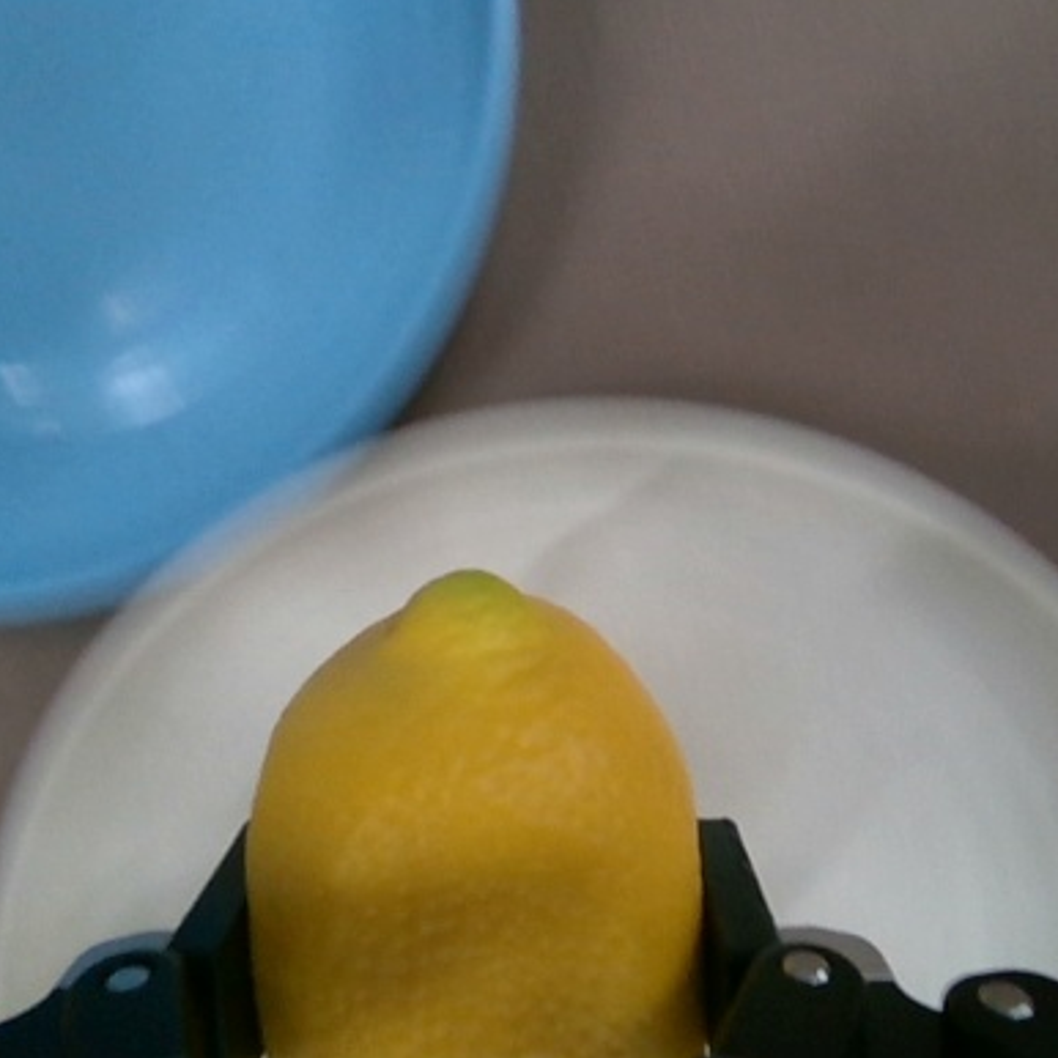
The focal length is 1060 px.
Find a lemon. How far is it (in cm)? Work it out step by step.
Position in the image: (478, 851)
Edge pixels: (247, 857), (694, 848)
Span in pixels = sqrt((694 - 247)^2 + (857 - 848)^2) = 447 px
True span ≈ 5.3 cm
Distance = focal length * true span / span in pixels = 1060 * 5.3 / 447 = 12.6 cm
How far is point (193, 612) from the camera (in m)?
0.190
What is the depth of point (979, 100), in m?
0.200
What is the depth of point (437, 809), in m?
0.116
